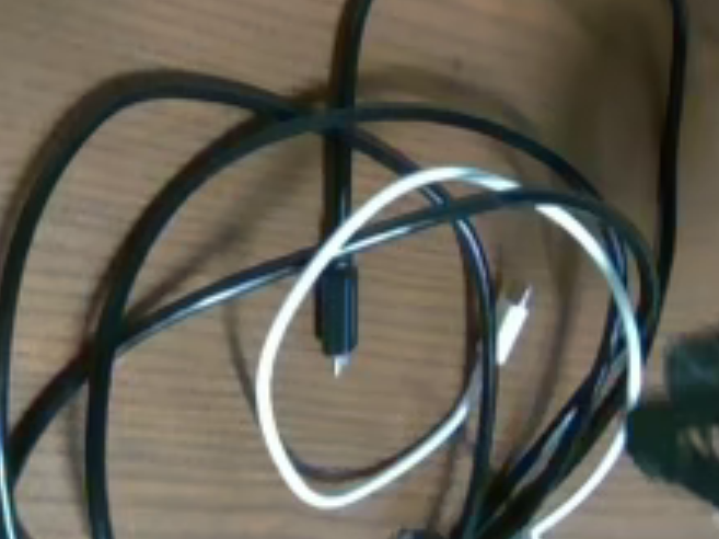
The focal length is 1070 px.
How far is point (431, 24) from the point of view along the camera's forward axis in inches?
11.34

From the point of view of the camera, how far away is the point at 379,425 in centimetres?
30.0

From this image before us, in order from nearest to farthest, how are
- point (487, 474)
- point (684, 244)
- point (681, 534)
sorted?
point (487, 474) → point (684, 244) → point (681, 534)

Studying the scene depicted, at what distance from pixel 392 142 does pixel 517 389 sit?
9.1cm

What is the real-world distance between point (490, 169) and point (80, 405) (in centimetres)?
13.6

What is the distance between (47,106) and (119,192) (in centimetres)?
2.6

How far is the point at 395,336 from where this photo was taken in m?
0.298

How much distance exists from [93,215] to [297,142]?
58 mm

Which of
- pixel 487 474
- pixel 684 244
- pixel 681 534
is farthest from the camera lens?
pixel 681 534

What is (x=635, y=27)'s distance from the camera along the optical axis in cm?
34.2

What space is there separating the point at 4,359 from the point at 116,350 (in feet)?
0.101

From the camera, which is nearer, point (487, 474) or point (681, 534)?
point (487, 474)

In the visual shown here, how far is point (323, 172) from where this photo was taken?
273 mm

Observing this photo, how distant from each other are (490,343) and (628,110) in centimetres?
8.9

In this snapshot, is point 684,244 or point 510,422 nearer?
point 510,422

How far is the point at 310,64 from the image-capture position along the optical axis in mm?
264

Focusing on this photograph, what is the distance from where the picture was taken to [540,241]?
330 millimetres

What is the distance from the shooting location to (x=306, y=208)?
0.271 metres

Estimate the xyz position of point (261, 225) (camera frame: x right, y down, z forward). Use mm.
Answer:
(-25, -11, 263)

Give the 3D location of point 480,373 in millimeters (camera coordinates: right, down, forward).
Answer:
(33, 29, 322)

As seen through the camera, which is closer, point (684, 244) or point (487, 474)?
point (487, 474)

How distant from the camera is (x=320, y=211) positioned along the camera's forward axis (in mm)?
274

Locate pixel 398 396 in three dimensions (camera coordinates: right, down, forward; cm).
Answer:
(0.9, 3.4, 30.3)
